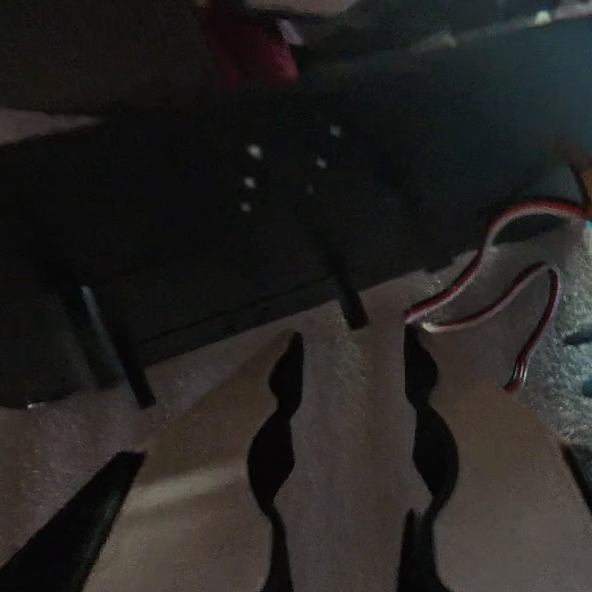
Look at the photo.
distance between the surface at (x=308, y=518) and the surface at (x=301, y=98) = 13.4 cm
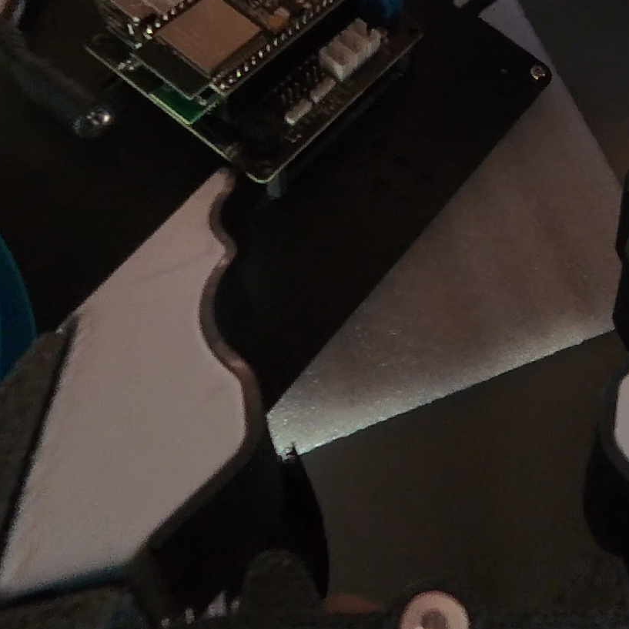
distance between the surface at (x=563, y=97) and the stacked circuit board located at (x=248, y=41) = 11.2 cm
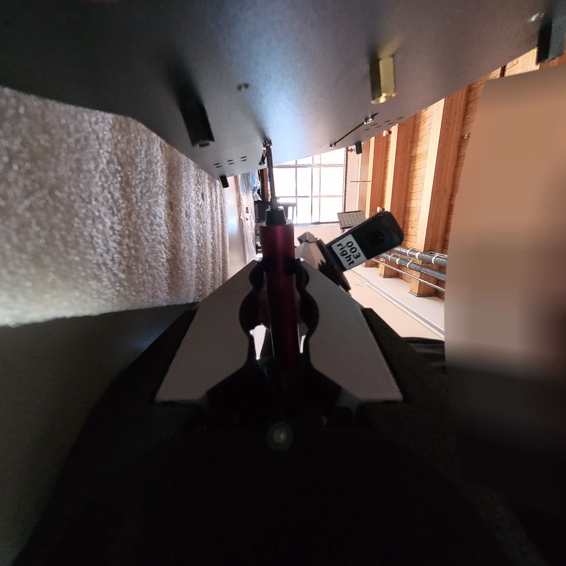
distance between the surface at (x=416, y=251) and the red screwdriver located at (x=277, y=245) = 394.5 cm
